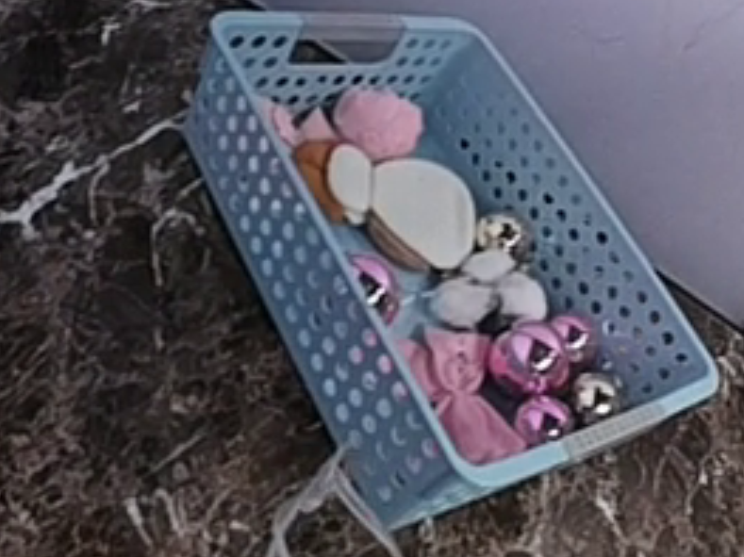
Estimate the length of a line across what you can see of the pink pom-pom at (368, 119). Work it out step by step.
Real span ≈ 5.7 cm
Edge pixels: (336, 103), (417, 143)
Apparent span = √((417 - 336)² + (143 - 103)²) = 90 px
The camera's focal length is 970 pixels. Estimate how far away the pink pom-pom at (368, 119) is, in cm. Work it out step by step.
Depth = focal length × real span / apparent span = 970 × 5.7 / 90 = 61.4 cm
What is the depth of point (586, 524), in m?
0.50
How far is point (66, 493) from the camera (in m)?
0.40
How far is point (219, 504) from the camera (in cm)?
42.6
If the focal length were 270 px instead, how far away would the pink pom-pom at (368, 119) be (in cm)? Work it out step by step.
Depth = focal length × real span / apparent span = 270 × 5.7 / 90 = 17.1 cm
